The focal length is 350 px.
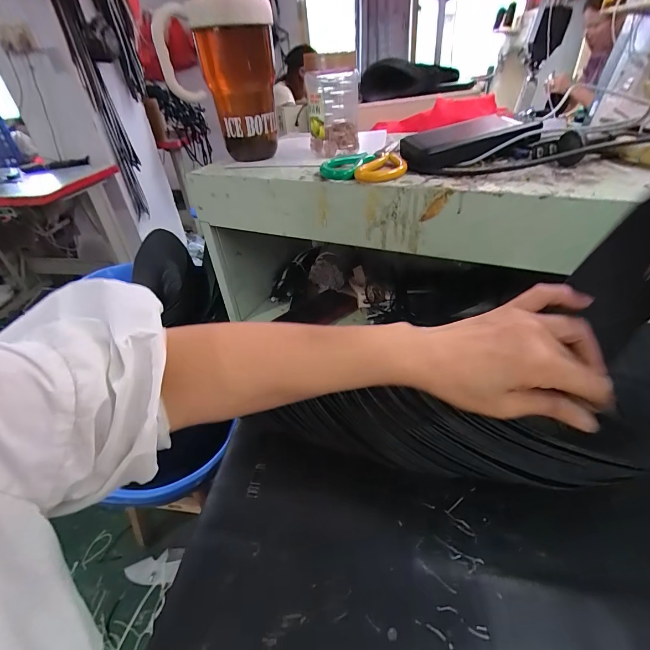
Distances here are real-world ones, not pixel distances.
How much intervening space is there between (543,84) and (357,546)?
281.6 cm

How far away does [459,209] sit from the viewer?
0.37 meters

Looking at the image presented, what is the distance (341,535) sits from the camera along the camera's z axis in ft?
1.18

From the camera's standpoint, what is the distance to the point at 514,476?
1.072ft

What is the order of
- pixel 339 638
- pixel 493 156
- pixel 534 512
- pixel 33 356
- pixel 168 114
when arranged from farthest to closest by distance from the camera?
pixel 168 114, pixel 493 156, pixel 534 512, pixel 339 638, pixel 33 356

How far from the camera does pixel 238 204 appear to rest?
1.564 ft

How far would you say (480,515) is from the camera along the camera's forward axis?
371 millimetres

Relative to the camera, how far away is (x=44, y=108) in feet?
5.89

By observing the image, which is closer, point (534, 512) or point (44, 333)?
point (44, 333)

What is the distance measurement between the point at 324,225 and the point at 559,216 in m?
0.25

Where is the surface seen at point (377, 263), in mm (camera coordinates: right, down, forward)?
(101, -117, 671)

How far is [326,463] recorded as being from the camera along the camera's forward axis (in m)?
0.42

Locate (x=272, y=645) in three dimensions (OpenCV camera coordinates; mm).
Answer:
(-44, 273, 300)

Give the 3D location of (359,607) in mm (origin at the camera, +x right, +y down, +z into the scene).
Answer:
(30, 253, 315)

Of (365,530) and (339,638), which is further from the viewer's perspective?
(365,530)

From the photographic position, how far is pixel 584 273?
10.23 inches

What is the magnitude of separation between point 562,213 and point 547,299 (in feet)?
0.41

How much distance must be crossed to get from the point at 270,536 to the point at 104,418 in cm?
22.9

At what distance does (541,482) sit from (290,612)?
0.25m

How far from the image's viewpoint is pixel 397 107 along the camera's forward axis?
1338 millimetres

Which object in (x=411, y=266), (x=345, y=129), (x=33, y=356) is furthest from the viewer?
(x=411, y=266)

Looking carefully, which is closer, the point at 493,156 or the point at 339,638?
the point at 339,638

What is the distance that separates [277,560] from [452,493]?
0.20m
